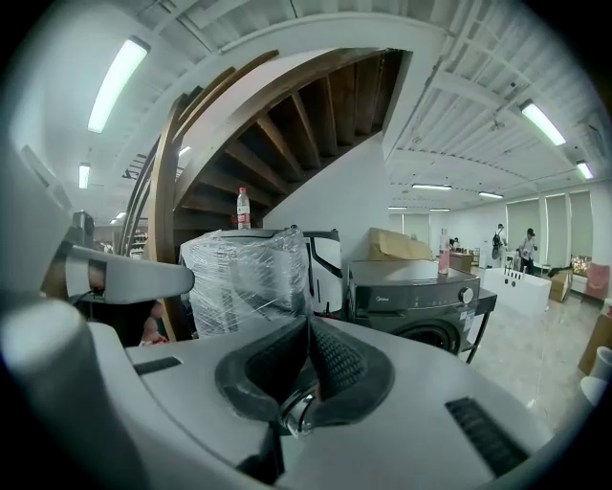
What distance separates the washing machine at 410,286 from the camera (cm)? 46.4 cm
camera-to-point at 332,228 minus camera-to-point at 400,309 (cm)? 141.8 cm
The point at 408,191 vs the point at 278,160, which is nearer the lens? the point at 278,160
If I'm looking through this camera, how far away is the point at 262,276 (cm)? 60.8 cm
